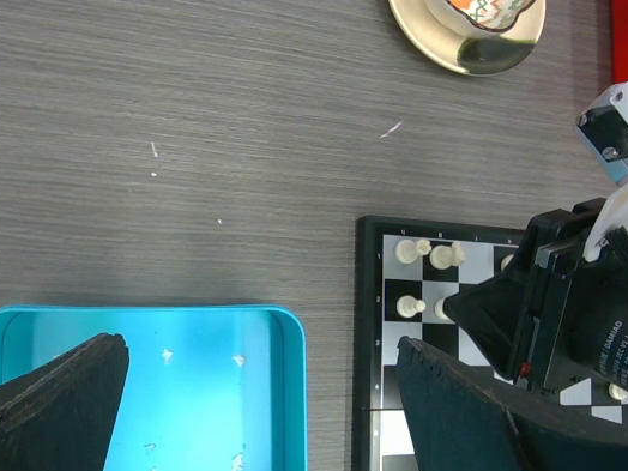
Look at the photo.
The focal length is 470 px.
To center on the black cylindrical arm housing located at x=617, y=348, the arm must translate right.
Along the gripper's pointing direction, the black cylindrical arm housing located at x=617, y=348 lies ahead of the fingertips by 3.1 cm.
